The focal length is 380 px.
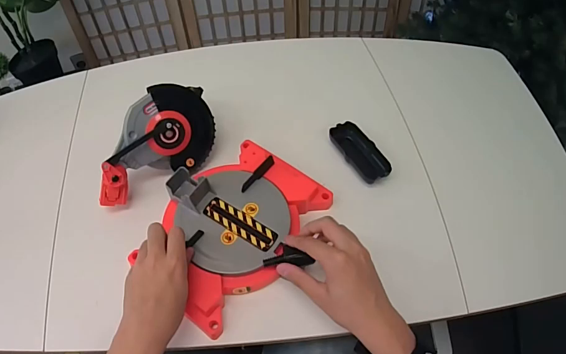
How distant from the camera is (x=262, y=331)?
47.3 cm

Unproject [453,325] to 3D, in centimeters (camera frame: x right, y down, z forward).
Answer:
(67.3, 50.4, 127.6)

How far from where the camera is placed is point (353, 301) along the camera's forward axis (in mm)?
383

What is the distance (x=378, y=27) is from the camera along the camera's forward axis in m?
1.58

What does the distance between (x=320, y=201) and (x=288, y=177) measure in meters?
0.06

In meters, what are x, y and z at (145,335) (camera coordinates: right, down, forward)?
(-0.139, 0.162, 0.352)

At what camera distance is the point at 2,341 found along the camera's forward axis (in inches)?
16.72

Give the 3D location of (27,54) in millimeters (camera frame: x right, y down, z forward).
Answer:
(-845, -484, 1090)

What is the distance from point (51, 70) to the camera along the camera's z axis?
46.71 inches

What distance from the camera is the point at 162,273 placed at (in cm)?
38.9

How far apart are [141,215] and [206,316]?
207 millimetres

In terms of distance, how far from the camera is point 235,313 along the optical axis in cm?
47.6

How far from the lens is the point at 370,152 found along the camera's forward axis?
1.989 ft

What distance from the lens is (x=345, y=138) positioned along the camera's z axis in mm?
629
